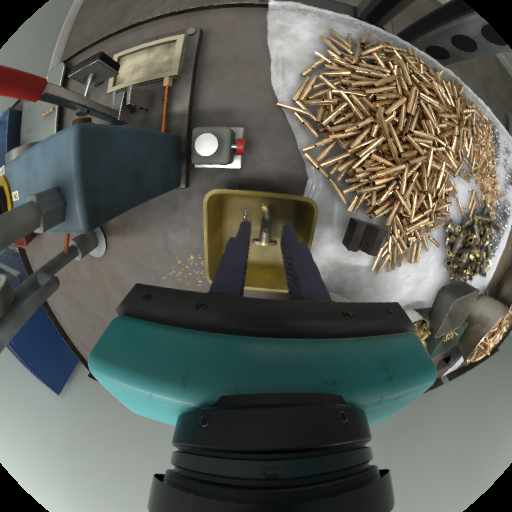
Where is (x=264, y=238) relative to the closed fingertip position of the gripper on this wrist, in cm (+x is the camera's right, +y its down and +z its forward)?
(-0.1, 0.4, 1.9)

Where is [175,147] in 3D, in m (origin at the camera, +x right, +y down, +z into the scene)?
(-0.084, -0.114, 0.174)

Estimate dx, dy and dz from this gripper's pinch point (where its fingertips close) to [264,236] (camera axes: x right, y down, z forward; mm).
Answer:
(-1, 1, 18)

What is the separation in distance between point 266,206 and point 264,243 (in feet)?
0.140

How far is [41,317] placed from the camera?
40.0 cm

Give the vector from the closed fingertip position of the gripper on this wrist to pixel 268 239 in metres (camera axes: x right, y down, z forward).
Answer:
(0.004, 0.005, 0.020)

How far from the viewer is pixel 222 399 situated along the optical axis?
0.041m

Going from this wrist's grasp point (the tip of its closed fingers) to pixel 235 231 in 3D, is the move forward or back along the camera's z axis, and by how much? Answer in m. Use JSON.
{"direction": "forward", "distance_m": 0.044}

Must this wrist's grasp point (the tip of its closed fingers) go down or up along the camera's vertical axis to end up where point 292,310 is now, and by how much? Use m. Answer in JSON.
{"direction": "down", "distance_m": 0.045}

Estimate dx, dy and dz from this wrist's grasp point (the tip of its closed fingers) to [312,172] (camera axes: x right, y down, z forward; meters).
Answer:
(0.056, -0.075, 0.007)

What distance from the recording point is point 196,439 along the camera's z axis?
0.098ft

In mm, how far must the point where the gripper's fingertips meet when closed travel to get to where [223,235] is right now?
69

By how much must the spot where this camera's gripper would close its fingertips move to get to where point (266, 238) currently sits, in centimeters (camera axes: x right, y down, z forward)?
(0.1, 0.4, 1.9)

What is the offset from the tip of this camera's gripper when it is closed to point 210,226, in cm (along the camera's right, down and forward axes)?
(-5.9, -0.8, 0.1)

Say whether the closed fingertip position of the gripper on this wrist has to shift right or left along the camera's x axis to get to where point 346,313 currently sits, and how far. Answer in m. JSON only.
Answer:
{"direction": "right", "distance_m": 0.027}

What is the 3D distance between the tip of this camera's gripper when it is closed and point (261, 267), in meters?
0.068

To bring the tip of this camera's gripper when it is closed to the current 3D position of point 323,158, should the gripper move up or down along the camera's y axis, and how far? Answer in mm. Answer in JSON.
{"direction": "up", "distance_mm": 91}

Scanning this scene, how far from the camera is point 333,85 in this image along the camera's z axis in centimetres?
14.9
